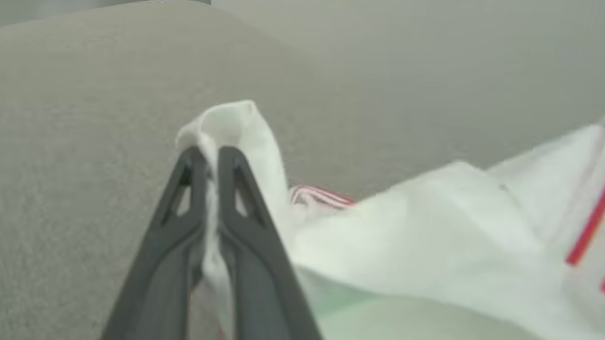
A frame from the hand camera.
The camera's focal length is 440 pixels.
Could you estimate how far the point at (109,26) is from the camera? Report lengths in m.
0.372 m
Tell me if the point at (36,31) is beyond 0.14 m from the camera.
yes
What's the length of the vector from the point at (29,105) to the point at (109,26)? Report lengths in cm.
14.1 cm
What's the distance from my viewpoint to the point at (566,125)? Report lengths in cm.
55.5 cm
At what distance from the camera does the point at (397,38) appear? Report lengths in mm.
660 mm
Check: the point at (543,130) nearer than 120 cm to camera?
yes
